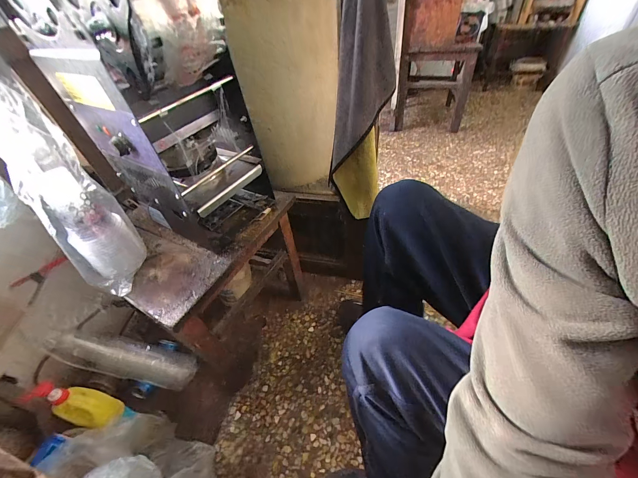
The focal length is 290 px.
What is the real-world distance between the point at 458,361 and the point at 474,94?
2642 mm

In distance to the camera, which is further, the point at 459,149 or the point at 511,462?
the point at 459,149

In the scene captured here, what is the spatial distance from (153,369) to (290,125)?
0.76 meters

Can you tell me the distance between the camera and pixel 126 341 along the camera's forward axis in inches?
31.80

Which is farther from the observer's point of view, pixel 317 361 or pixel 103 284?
pixel 317 361

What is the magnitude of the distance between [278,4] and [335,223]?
557 mm

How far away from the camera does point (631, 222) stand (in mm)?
159

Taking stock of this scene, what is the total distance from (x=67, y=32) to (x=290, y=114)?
45.3 cm

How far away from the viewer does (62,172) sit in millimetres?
502

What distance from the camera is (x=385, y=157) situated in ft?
5.51

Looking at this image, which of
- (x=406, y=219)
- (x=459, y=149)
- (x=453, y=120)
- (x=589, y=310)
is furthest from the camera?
(x=453, y=120)

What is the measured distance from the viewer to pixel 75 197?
1.687ft

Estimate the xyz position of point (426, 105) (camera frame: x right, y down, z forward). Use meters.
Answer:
(0.844, -1.042, 2.260)

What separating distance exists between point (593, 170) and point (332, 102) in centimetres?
68.2

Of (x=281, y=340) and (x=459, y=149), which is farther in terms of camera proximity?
(x=459, y=149)

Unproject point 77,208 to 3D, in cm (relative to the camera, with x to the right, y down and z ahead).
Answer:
(-43.0, -5.4, 51.6)

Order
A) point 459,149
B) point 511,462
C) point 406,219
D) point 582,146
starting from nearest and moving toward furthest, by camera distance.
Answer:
point 582,146 < point 511,462 < point 406,219 < point 459,149

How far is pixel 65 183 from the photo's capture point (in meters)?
0.51

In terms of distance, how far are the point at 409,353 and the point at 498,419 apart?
0.11 meters

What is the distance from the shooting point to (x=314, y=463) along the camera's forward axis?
0.69m

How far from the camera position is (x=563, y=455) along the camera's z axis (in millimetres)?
224

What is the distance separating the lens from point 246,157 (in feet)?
2.15

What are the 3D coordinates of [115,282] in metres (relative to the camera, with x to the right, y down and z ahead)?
(-0.410, 0.087, 0.581)
